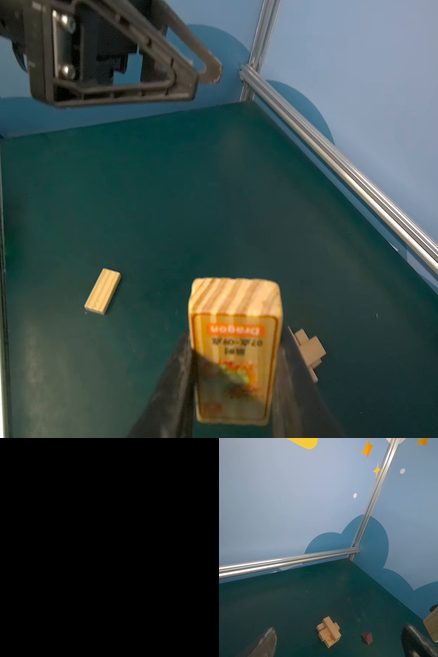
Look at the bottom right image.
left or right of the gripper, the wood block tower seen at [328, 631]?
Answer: Left.
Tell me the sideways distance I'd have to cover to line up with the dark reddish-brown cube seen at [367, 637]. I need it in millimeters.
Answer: 114 mm right.
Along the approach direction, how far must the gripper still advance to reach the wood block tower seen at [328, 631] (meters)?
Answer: 0.210 m.
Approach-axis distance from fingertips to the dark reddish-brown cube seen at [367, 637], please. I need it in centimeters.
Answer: 23.2 cm.
